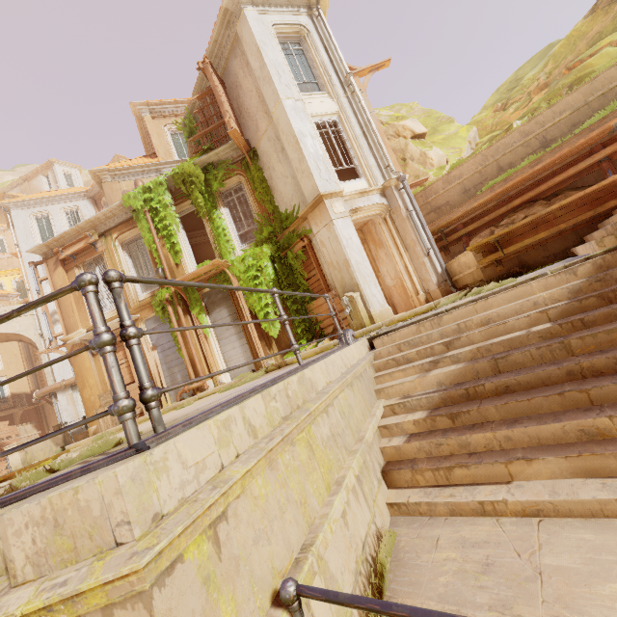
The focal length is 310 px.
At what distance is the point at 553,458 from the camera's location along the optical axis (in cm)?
285

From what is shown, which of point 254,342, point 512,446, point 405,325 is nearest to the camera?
point 512,446

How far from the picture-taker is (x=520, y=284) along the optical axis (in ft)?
16.3

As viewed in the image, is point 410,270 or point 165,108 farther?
point 165,108

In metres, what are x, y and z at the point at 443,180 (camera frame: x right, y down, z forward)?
(5.41, -5.10, 12.33)

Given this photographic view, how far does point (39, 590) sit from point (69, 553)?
122 millimetres

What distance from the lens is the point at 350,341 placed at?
5414 millimetres

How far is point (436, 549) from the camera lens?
281cm

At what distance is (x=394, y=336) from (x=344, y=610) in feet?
14.5

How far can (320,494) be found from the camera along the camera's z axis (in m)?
2.42

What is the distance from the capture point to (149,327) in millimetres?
13531

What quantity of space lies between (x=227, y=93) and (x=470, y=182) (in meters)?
10.6

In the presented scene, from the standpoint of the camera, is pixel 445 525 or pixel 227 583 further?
pixel 445 525

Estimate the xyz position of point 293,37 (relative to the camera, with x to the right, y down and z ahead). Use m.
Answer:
(-0.59, -10.63, 12.09)

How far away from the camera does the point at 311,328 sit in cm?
1159

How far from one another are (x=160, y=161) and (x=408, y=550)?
20.1m

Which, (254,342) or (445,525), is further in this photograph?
(254,342)

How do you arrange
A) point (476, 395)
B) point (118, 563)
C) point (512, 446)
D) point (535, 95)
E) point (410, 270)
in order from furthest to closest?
point (535, 95)
point (410, 270)
point (476, 395)
point (512, 446)
point (118, 563)

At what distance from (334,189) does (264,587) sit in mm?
9967

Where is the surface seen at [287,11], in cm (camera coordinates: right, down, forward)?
(-79, -1140, 1182)

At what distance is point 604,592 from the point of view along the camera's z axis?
76.6 inches

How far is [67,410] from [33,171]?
43301 mm

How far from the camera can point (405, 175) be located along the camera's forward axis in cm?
1074
